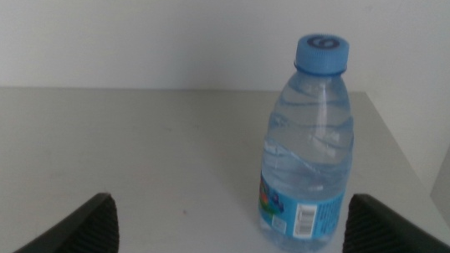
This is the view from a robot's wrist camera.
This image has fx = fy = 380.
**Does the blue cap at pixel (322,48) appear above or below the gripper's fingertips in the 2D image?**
above

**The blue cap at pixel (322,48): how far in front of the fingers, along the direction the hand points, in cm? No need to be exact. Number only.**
14

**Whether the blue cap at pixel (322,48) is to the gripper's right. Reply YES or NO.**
YES

